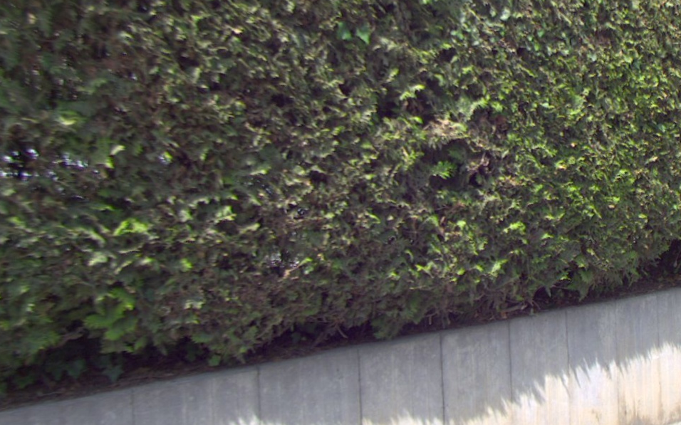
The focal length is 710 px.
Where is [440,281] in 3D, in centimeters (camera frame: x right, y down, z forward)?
(47, 31, 325)

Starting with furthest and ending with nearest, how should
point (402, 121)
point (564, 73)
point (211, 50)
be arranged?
point (564, 73) > point (402, 121) > point (211, 50)

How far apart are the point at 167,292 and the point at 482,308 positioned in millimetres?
1776

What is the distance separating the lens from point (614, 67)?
12.2 feet

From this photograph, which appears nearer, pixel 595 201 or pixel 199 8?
pixel 199 8

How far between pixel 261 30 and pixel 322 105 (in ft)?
1.17

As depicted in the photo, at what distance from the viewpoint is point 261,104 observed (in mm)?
2642

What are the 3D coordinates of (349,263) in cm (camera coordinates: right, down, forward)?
(5, 21, 305)

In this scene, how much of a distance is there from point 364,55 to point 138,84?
0.87m

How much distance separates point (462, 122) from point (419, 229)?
50 cm

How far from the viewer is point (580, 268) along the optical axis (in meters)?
3.95

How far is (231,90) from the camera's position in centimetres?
258

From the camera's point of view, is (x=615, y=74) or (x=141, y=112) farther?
(x=615, y=74)

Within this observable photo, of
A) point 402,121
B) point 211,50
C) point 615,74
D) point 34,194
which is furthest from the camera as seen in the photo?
point 615,74

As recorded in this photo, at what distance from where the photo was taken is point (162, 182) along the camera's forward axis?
8.25 feet

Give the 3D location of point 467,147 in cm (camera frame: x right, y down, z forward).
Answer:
(59, -29, 321)

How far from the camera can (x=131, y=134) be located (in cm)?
245

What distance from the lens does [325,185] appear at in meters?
2.80

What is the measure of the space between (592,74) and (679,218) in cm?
132

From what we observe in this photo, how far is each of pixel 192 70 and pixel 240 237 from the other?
0.59 meters

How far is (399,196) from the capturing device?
2993 millimetres

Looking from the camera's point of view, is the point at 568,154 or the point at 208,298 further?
the point at 568,154

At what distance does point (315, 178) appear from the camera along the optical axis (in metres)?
2.78
